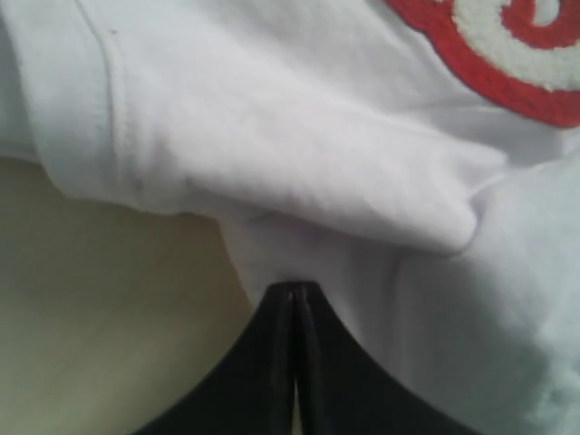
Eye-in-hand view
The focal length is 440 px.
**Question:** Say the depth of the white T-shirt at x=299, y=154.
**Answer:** 10.8 centimetres

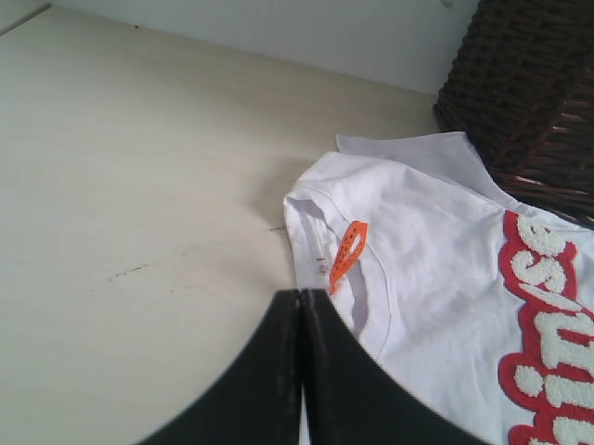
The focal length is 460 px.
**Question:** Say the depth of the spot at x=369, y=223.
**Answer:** 38.4 centimetres

